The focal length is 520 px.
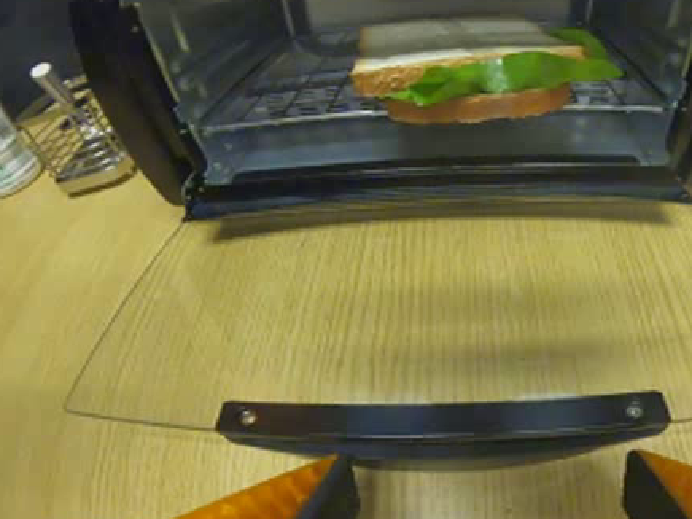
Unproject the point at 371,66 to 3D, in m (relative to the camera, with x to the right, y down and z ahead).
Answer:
(0.008, -0.110, 0.244)

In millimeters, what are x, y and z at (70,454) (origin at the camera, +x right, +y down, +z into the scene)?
(-175, 125, 262)

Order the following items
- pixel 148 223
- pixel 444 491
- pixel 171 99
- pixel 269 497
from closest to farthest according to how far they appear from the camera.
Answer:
pixel 269 497 < pixel 444 491 < pixel 171 99 < pixel 148 223

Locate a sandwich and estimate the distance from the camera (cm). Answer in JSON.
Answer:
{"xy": [482, 75], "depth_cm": 22.0}

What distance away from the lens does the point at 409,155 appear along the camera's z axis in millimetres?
290

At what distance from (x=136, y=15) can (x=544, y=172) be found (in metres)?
0.24

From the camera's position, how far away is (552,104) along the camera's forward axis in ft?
0.74

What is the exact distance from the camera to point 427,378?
23.7 centimetres

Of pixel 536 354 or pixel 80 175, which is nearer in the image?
pixel 536 354

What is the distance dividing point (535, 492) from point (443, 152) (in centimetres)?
20.7

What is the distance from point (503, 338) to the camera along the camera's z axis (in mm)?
240

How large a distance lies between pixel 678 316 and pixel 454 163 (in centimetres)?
15.3

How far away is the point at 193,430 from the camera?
252 millimetres

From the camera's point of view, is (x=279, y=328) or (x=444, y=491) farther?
(x=279, y=328)

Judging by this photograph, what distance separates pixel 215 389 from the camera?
264 mm

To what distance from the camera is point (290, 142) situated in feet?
1.04

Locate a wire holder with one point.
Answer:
(77, 134)

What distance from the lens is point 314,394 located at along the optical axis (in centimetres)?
24.8

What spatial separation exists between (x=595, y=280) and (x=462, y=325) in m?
0.08
